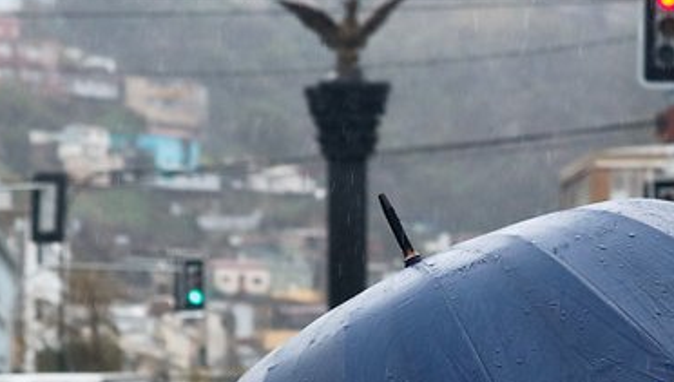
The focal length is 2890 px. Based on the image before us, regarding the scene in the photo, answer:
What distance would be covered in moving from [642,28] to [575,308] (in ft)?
66.5

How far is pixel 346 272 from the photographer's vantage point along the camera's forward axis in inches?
1386

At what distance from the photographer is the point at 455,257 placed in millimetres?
4979

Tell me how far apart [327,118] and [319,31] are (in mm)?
1352

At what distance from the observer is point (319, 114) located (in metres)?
35.1

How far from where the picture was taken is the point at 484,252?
16.2 feet

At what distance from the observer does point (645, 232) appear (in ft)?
16.9

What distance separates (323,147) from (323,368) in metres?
30.4

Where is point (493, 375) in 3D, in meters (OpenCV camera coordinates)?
(0.25, 0.30, 4.62)

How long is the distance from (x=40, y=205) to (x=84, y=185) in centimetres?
1529

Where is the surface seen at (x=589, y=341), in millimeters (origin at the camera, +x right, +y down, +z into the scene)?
(410, 244, 4682)

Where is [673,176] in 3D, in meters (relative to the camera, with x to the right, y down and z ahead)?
(4.54, -0.20, 38.97)

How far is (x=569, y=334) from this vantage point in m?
4.71

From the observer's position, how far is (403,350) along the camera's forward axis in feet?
15.7

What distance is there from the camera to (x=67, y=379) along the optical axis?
1951 inches

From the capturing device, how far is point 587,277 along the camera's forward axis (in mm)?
4841
